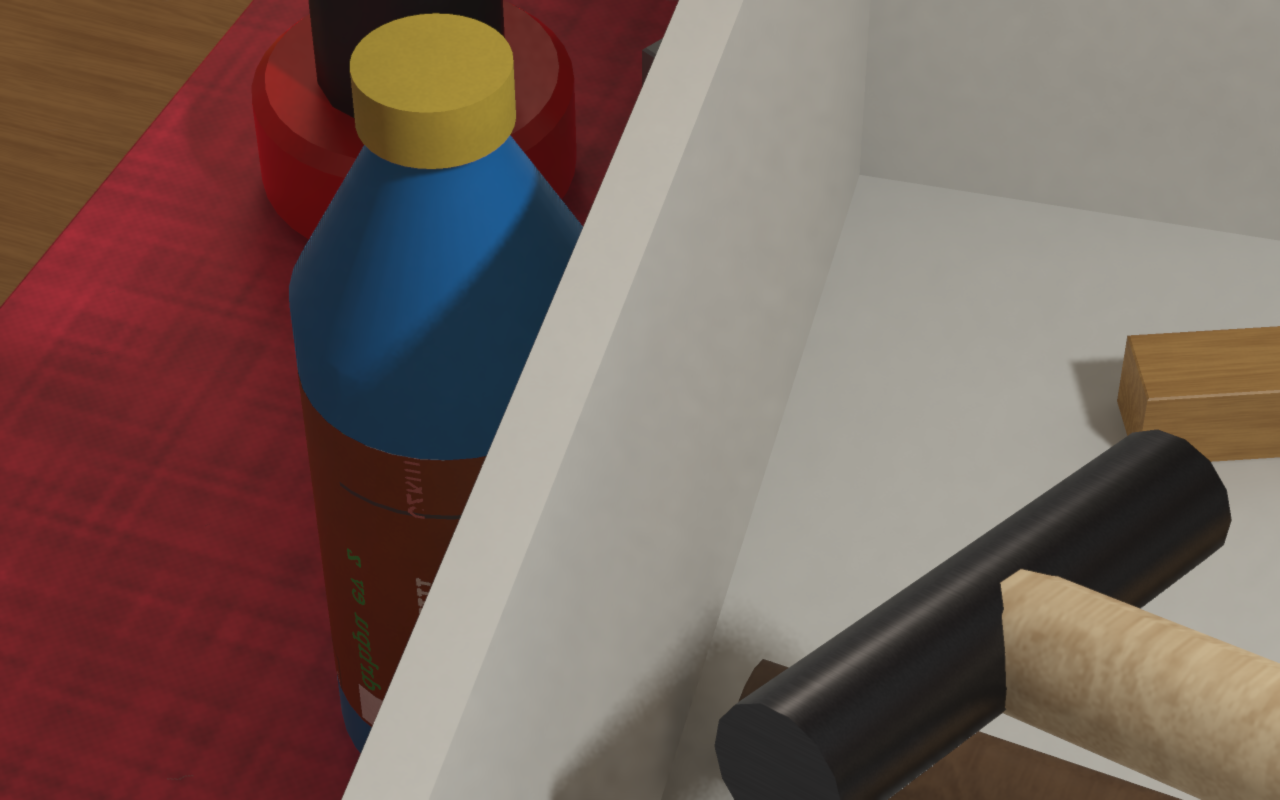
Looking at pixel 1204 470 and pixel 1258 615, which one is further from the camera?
pixel 1258 615

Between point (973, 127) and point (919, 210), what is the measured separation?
2.7cm

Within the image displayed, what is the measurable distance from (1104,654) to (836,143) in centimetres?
27.7

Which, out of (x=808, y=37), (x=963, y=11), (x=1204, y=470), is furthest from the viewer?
(x=963, y=11)

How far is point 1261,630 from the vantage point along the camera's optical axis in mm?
636

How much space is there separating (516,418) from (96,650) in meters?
0.224

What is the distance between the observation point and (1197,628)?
0.637 metres

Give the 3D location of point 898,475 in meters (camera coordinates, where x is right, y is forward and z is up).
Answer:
(0.063, 0.673, -0.018)

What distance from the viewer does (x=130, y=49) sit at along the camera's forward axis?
189.3 cm

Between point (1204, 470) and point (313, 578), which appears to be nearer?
point (1204, 470)

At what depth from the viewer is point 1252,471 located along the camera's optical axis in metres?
0.673

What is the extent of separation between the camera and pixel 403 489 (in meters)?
0.540

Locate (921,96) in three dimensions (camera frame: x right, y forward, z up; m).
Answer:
(0.075, 0.733, 0.081)

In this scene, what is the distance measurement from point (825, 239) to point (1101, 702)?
0.928 ft

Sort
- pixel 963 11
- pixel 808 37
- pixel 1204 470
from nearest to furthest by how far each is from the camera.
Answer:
pixel 1204 470 < pixel 808 37 < pixel 963 11

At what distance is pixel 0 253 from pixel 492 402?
1.276 m

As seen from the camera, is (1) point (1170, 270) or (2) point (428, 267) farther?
(1) point (1170, 270)

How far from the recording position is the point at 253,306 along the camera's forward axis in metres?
0.724

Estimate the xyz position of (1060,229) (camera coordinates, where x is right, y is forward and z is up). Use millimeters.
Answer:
(113, 739, 46)

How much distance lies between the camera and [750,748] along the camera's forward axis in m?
0.441

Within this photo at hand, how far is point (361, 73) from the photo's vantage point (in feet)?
1.648

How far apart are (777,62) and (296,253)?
0.651 ft

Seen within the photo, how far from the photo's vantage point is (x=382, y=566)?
1.833 ft
